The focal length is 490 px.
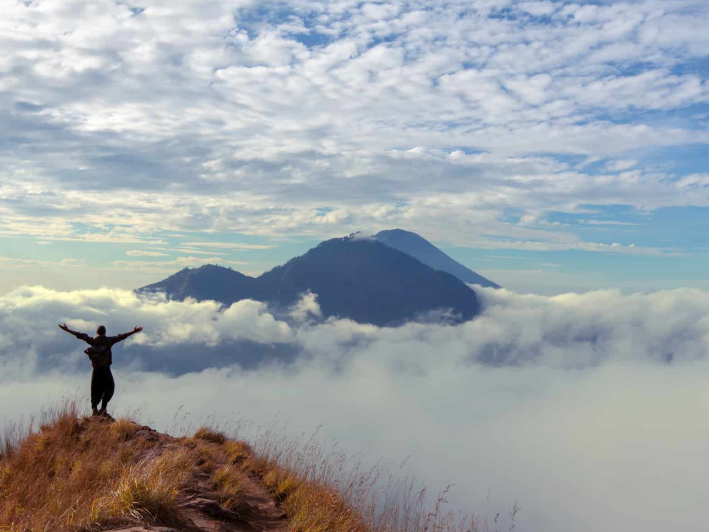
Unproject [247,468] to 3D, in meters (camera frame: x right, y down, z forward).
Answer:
(-2.42, 4.58, 10.98)

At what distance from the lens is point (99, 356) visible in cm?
1345

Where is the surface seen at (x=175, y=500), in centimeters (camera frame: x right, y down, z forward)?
(-225, 296, 612)

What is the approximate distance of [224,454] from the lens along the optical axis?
38.6 feet

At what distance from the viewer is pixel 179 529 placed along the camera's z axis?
5482 mm

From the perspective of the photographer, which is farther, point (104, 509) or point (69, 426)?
point (69, 426)

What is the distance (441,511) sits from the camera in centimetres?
793

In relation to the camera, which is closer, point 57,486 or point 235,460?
point 57,486

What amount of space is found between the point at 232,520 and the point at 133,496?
1.88 metres

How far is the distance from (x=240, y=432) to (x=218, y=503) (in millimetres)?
7532

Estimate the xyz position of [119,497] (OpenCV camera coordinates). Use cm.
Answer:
(-269, 266, 558)

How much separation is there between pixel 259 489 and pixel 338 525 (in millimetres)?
3252

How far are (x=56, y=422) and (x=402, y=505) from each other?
31.1 ft

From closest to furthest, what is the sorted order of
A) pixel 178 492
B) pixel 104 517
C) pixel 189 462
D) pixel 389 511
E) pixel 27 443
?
pixel 104 517 < pixel 178 492 < pixel 389 511 < pixel 189 462 < pixel 27 443

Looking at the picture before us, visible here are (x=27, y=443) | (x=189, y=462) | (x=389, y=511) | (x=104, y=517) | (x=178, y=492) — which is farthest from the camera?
(x=27, y=443)

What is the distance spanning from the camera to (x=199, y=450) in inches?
439

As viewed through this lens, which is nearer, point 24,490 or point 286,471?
point 24,490

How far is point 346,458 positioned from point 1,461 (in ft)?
23.1

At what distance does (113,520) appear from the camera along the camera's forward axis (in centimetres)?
516

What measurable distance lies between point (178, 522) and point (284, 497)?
3564mm

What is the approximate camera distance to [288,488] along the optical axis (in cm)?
903

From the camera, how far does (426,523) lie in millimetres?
6978

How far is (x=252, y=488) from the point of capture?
9.36 metres
